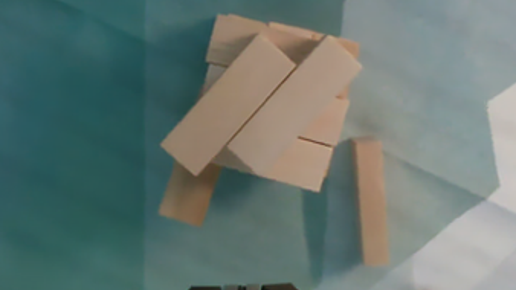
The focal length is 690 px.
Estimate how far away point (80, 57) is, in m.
0.429
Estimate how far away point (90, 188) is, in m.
0.440
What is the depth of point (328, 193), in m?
0.438
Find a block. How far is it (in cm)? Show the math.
Position in the image: (260, 70)
Edge pixels: (177, 161), (277, 49)
Apparent span = √((277 - 177)² + (161 - 49)²) = 150 px
Actual span ≈ 7.5 cm
Distance from the camera = focal length · actual span / apparent span = 690 · 7.5 / 150 = 34.5 cm
